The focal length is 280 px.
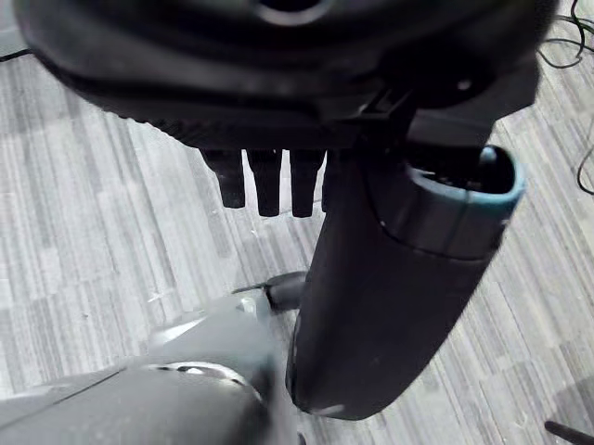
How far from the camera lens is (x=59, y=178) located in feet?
2.161

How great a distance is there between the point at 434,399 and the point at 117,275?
0.758m

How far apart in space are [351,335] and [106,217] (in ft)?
2.466

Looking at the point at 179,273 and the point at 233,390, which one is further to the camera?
the point at 179,273

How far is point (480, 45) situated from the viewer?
43mm

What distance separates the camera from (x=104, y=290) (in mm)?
619

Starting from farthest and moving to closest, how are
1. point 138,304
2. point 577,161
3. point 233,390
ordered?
point 577,161, point 138,304, point 233,390

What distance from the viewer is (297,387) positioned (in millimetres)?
111

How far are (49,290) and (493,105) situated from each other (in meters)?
0.845

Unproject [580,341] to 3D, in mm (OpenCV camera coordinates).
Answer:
(642, 258, 674)

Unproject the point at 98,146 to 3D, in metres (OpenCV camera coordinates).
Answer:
(-0.517, -0.213, 0.678)

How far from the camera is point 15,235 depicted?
2.073 feet

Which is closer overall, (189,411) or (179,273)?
(189,411)

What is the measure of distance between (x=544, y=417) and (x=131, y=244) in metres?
1.017

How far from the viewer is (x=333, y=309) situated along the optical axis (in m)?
0.077

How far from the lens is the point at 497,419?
0.631m

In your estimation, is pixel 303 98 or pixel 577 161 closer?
pixel 303 98

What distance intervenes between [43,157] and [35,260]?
0.820 feet

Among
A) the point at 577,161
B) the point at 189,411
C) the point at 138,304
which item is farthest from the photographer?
the point at 577,161

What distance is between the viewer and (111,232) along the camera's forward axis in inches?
25.26

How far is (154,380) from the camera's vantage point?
13.9 cm

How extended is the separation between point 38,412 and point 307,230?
1.862ft

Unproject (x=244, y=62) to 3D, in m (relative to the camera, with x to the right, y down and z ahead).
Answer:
(-0.011, -0.028, 0.045)
